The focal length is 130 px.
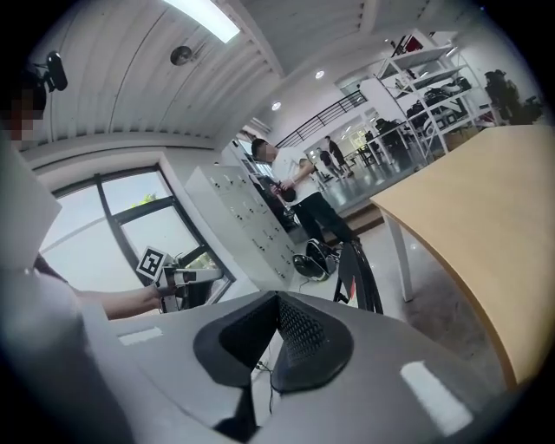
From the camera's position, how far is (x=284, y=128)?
637.3 centimetres

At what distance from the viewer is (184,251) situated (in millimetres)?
1461

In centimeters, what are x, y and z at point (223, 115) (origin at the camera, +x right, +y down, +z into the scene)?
(-98.8, -199.9, 187.8)

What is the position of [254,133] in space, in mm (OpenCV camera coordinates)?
(-1178, -4678, 5864)

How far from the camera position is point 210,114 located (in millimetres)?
1677

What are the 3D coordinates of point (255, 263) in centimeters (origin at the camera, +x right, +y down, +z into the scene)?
(-27.3, 46.5, 156.8)

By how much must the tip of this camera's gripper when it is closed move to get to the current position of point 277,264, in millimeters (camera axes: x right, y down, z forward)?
(11, 459, 1550)

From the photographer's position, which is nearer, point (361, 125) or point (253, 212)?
point (253, 212)

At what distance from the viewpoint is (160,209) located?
1390 mm

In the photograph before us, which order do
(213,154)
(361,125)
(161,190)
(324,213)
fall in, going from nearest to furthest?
(324,213)
(161,190)
(213,154)
(361,125)

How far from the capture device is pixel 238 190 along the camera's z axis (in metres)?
1.71

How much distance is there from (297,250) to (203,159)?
91.99 inches

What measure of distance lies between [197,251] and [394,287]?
2.15 metres

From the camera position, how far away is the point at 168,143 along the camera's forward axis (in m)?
1.45

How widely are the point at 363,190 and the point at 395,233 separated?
85.34 inches

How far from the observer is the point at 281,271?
5.392 feet

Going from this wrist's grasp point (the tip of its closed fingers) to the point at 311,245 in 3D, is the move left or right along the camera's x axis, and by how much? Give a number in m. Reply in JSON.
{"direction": "right", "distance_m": 0.396}

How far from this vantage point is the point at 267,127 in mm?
6387

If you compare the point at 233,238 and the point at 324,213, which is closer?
the point at 324,213

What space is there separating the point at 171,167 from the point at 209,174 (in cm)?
70.1

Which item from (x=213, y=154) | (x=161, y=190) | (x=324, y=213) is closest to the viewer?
(x=324, y=213)

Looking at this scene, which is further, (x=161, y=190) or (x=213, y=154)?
(x=213, y=154)

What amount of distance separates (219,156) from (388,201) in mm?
3008

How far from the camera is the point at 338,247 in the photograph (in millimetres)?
1625

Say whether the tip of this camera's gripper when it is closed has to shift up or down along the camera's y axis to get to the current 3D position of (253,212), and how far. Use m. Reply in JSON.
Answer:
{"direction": "up", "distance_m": 0.236}

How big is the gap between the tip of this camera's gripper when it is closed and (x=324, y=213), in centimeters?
132.3

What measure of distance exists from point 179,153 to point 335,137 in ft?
23.75
